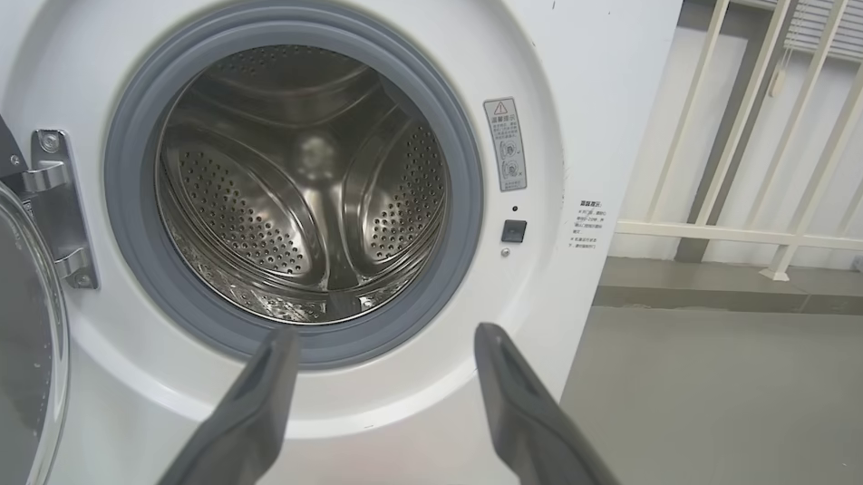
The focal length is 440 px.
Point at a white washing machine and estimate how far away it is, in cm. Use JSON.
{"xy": [326, 127], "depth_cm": 70.2}
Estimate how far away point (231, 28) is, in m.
0.332
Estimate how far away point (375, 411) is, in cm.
50.2
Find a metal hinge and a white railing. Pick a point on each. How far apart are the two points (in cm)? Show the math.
Metal hinge: pixel (48, 195), depth ~ 34.5 cm
White railing: pixel (794, 236), depth ~ 149.0 cm
Offset in the image plane ~ 168.6 cm
Depth offset = 149.0 - 34.5 = 114.5 cm
Distance = sqrt(offset in the image plane**2 + depth offset**2) = sqrt(168.6**2 + 114.5**2) = 203.8 cm
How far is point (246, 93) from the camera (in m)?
0.638
